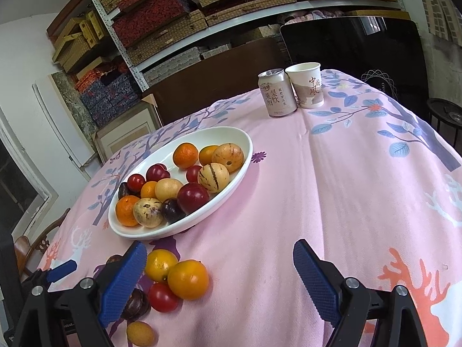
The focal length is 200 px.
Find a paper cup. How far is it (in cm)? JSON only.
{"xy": [304, 76], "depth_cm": 29.8}
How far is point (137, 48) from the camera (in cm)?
93.1
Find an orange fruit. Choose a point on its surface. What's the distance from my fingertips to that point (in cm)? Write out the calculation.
Where the fingertips would meet: at (222, 242), depth ~ 12.9 cm
Orange fruit: at (186, 153), depth ~ 32.5 cm
Forward = object depth - fingertip depth = 32.5 - 12.9 = 19.6 cm
Right of the fingertips ~ -5.8 cm
Down from the fingertips ~ -9.4 cm
Distance = sqrt(forward**2 + right**2 + down**2) = sqrt(19.6**2 + (-5.8)**2 + (-9.4)**2) = 22.5 cm
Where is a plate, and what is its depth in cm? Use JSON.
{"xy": [216, 136], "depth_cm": 36.2}
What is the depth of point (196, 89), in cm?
108.3
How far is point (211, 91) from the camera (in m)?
1.08
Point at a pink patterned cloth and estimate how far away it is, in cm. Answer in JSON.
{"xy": [354, 176], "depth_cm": 18.2}
